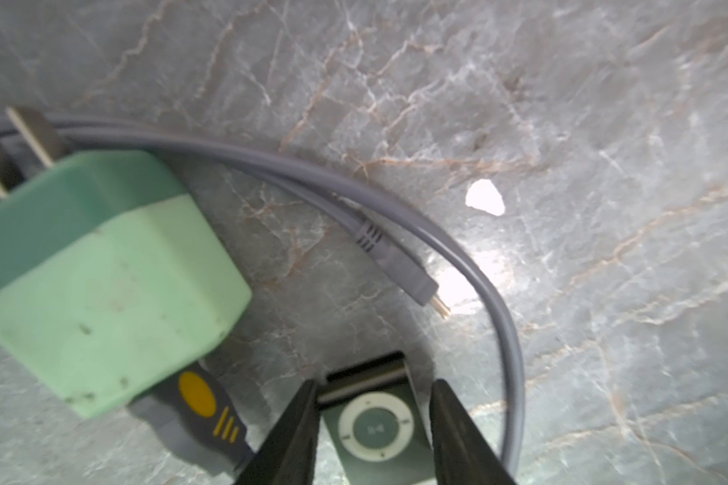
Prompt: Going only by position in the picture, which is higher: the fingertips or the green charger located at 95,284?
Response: The green charger located at 95,284 is higher in the picture.

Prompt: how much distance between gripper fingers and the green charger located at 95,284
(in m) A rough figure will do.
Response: 0.08 m in a straight line.

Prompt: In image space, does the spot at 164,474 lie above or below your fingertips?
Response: In the shot, the spot at 164,474 is below the fingertips.

